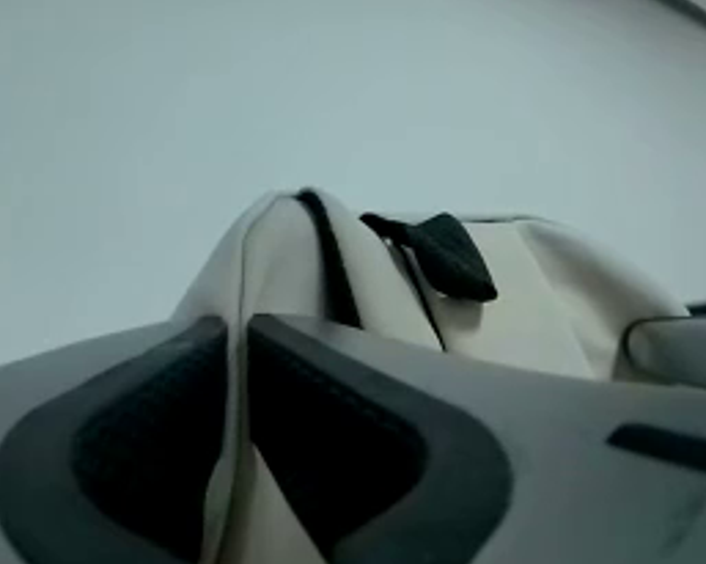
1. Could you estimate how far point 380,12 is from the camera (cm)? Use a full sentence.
In this image, the depth of point 380,12 is roughly 87 cm.
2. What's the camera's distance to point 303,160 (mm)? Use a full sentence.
Along the camera's viewing axis, point 303,160 is 708 mm out.
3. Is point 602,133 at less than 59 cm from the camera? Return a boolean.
false
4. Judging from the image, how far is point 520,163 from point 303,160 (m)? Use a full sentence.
A straight line from point 520,163 to point 303,160 would be 0.51 m long.
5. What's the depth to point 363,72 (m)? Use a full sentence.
Point 363,72 sits 0.81 m from the camera.
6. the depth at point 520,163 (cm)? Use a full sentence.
Point 520,163 appears at a camera distance of 92 cm.
